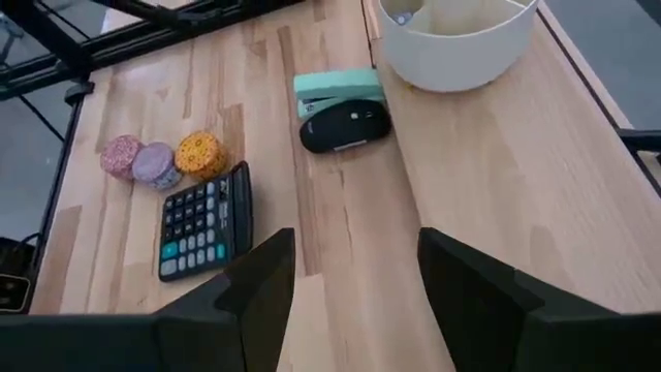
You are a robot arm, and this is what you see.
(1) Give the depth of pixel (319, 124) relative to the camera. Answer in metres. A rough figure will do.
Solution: The depth is 0.42m.
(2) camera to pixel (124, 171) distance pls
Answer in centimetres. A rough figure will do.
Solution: Approximately 47cm.
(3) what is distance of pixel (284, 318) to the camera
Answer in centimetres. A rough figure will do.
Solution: 9cm from the camera.
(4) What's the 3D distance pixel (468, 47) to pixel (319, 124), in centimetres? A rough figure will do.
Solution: approx 19cm
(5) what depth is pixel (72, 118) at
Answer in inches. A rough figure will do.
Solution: About 24in from the camera.
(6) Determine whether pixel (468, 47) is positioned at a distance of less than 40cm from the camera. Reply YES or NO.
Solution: YES
